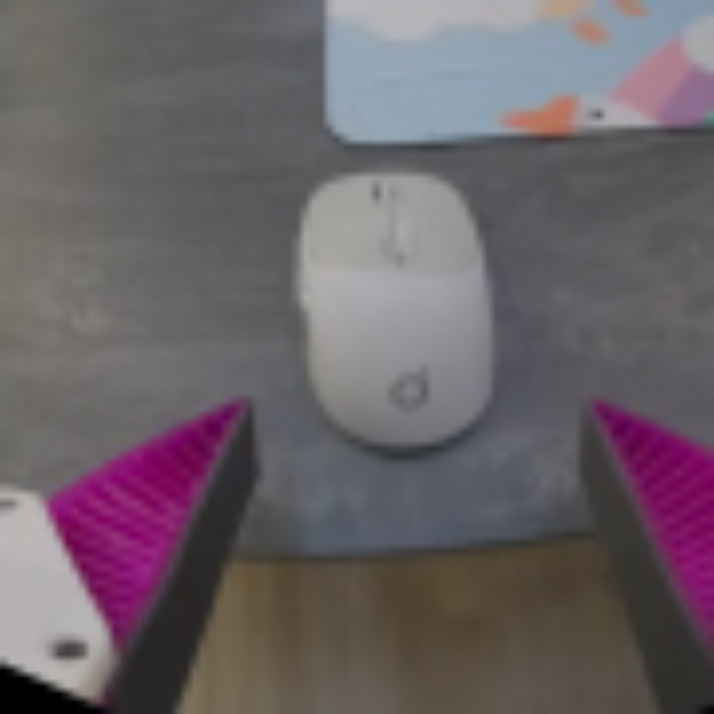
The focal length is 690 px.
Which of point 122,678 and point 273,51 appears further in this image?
point 273,51

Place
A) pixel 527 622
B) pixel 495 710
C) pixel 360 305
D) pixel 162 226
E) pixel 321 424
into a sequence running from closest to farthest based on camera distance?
pixel 360 305
pixel 321 424
pixel 162 226
pixel 495 710
pixel 527 622

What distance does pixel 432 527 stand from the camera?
0.720 ft

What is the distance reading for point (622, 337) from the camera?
24.5cm

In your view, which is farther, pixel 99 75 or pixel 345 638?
pixel 345 638

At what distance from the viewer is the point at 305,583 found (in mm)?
968

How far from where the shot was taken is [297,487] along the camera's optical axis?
22.8 cm

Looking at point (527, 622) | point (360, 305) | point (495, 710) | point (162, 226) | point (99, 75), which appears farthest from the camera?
point (527, 622)

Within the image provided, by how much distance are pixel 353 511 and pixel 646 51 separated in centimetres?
27.1

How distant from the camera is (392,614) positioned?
936 millimetres

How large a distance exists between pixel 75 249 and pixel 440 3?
231 millimetres

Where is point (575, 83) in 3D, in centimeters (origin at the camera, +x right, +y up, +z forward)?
(10.6, 12.8, 30.4)

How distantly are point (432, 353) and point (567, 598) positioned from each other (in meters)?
0.842

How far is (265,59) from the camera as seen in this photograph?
1.076 ft

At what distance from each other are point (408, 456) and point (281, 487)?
0.043m

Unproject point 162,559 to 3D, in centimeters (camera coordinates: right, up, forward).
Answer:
(-3.1, -3.5, 10.8)

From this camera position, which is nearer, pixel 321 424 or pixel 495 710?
pixel 321 424

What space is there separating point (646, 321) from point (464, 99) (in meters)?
0.137

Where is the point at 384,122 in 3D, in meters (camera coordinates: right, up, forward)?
(0.012, 0.104, 0.299)

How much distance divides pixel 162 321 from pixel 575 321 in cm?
15.4

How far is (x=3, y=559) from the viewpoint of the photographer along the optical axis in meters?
0.095

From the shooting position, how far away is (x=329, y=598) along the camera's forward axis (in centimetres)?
95.6

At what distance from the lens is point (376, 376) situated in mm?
217
